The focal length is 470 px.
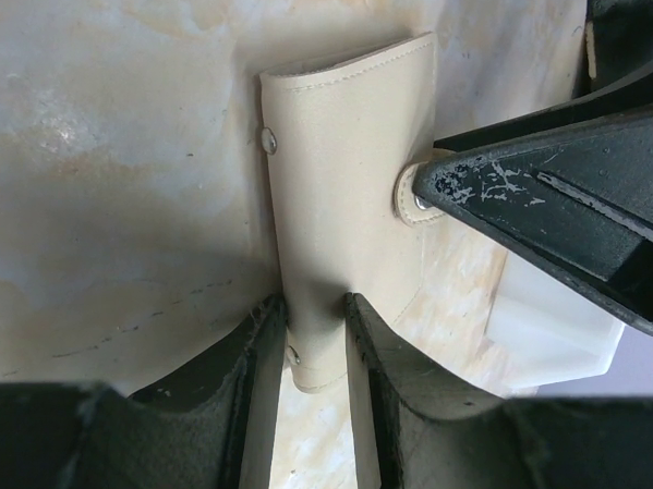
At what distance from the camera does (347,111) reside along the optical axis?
0.124 metres

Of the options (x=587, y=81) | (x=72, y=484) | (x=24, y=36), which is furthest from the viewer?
(x=587, y=81)

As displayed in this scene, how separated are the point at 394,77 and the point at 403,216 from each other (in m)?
0.046

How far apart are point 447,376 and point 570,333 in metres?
0.273

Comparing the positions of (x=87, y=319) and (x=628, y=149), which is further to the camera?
(x=628, y=149)

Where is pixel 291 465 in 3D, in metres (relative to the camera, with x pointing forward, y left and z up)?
(0.195, 0.015, -0.092)

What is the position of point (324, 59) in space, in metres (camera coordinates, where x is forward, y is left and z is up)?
(0.135, 0.001, 0.053)

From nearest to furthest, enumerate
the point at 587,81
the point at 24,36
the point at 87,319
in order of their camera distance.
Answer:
the point at 24,36 < the point at 87,319 < the point at 587,81

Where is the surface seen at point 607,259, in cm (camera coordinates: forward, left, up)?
(14.7, -8.6, -0.5)

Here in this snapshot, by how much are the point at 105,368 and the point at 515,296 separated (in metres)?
0.289

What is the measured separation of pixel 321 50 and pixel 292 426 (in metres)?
0.138

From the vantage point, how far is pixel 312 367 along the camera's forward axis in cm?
15.6

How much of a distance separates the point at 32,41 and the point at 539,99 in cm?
27.5

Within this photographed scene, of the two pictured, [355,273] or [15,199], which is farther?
[355,273]

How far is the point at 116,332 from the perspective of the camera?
0.361 ft

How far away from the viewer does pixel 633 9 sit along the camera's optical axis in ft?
0.964

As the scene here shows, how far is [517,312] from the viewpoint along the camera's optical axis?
334 mm

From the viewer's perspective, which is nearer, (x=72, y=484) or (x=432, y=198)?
(x=72, y=484)

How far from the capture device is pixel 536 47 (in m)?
0.256

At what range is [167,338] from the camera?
0.402ft

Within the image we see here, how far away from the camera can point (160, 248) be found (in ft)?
0.369

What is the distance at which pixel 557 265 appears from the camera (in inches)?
5.75

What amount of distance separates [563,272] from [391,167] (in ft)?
0.201
